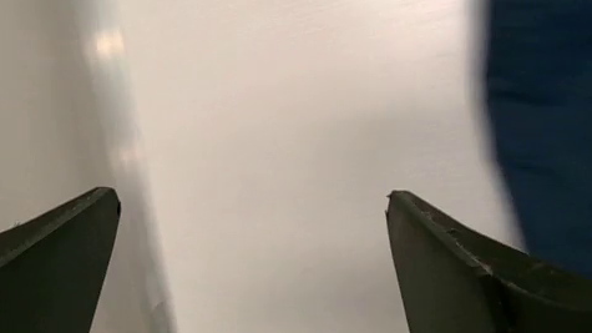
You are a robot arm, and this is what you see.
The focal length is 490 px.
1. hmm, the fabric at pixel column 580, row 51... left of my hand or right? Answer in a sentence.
Relative to the end effector, the fabric at pixel column 580, row 51 falls on the right.
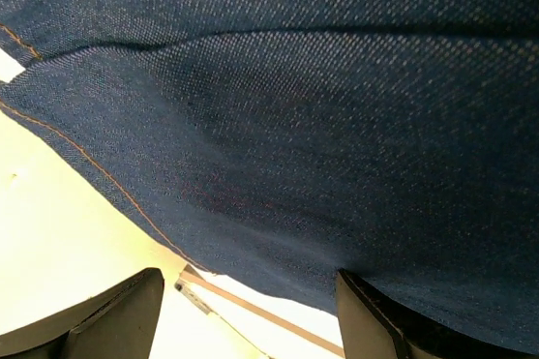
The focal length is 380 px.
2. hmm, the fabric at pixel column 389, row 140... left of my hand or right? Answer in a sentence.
Relative to the end effector, the fabric at pixel column 389, row 140 falls on the right.
